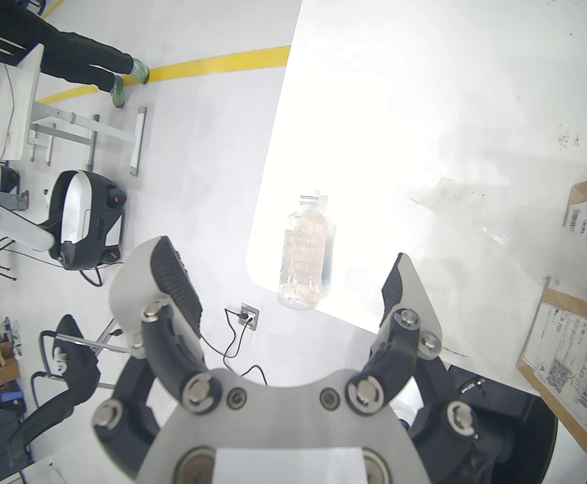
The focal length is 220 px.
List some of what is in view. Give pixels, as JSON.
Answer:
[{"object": "clear bottle", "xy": [304, 250]}]

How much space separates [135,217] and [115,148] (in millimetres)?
605

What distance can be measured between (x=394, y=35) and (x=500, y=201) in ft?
0.915

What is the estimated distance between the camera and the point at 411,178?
0.303 meters

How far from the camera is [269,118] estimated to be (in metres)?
1.084

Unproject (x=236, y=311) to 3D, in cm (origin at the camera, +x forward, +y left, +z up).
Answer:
(119.8, 27.1, -37.0)

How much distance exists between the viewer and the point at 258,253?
41.5cm

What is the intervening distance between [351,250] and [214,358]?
125.7 centimetres

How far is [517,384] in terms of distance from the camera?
0.819ft

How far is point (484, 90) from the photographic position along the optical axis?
0.259 meters

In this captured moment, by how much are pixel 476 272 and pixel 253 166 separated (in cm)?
104.6

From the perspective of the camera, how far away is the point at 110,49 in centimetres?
125.0

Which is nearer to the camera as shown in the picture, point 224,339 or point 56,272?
point 224,339

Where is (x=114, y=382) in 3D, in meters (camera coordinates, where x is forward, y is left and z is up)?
(1.730, 1.441, -1.153)

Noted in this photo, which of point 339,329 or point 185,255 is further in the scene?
point 185,255

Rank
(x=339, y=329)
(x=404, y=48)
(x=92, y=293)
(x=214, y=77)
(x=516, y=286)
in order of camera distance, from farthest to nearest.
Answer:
(x=92, y=293), (x=214, y=77), (x=339, y=329), (x=404, y=48), (x=516, y=286)

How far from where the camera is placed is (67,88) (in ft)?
6.554

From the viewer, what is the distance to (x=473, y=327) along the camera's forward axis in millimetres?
276
